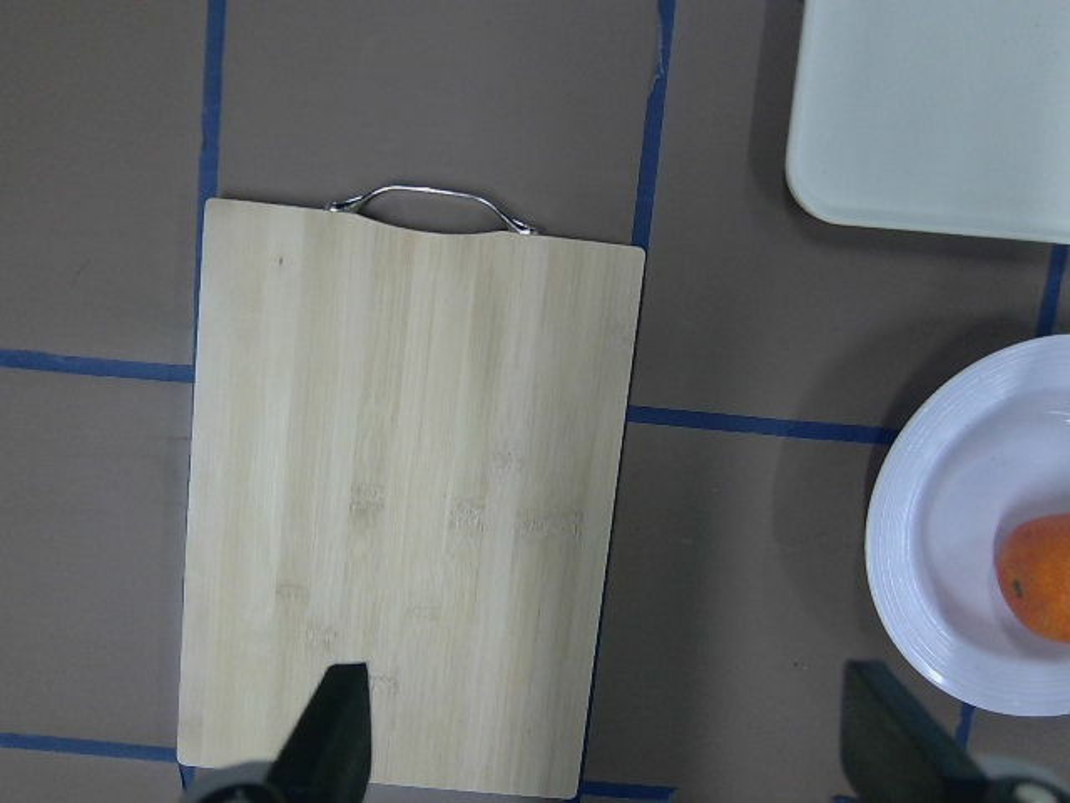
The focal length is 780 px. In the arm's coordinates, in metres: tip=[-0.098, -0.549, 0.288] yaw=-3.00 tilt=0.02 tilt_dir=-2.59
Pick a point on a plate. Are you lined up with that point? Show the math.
Plate: at (975, 467)
Going straight down, the gripper lands at: (554, 453)
Offset right in the image ≈ 0.244 m
Offset up in the image ≈ -0.016 m
Image right, in the arm's axes = (cos(yaw), sin(yaw)) = (cos(-3.00), sin(-3.00)) = (-0.990, -0.141)
Image up, in the arm's axes = (-sin(yaw), cos(yaw)) = (0.141, -0.990)
Move = offset right * image right + offset up * image up = 0.244 * (-0.990, -0.141) + (-0.016) * (0.141, -0.990) = (-0.244, -0.019) m
New position = tip + move = (-0.098, -0.549) + (-0.244, -0.019) = (-0.342, -0.568) m
Distance to move = sqrt((-0.244)^2 + (-0.019)^2) = 0.245 m
Lined up (within 0.02 m)? 0.245 >= 0.02, so no
